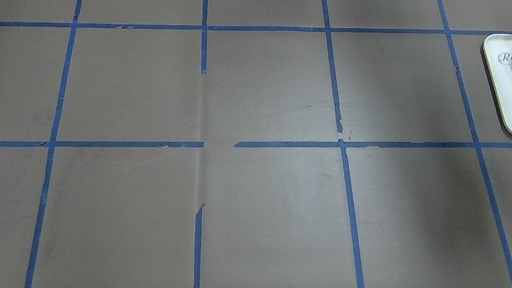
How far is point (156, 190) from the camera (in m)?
0.809
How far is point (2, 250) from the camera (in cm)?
75.5
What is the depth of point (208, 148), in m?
0.850
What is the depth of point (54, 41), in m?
0.940
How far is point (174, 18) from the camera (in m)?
0.980
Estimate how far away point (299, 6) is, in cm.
100.4
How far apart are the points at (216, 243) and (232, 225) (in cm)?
3.7
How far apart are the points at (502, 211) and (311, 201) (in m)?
0.314
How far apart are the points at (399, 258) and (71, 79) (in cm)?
62.9
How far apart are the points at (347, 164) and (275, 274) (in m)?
0.215
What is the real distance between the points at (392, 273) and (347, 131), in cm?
23.4
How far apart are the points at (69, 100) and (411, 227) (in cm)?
61.1
